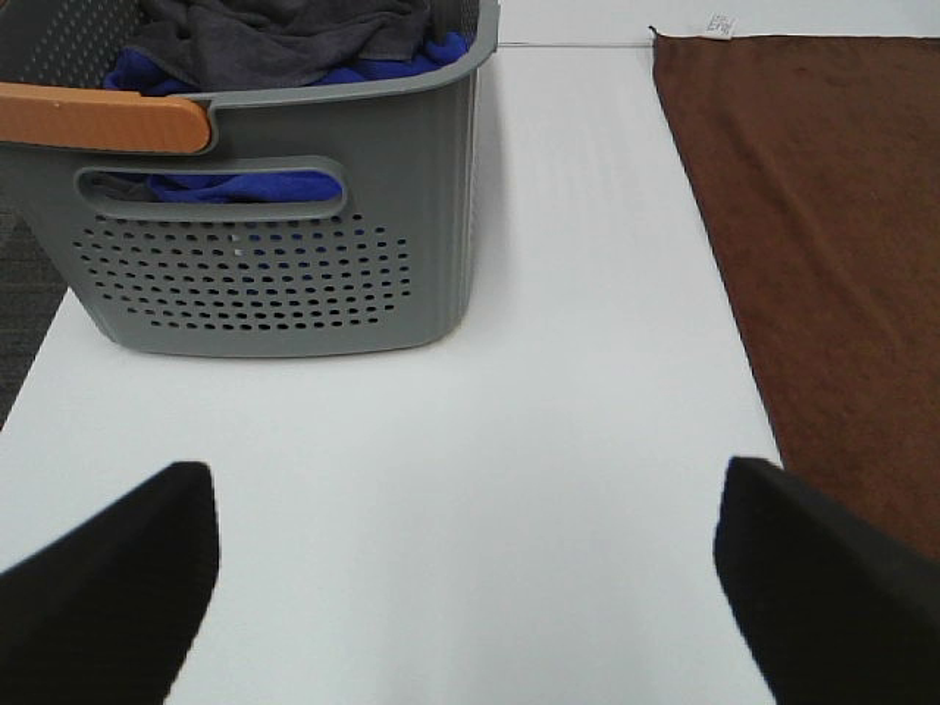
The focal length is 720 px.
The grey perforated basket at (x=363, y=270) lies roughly 279mm from the fingertips.
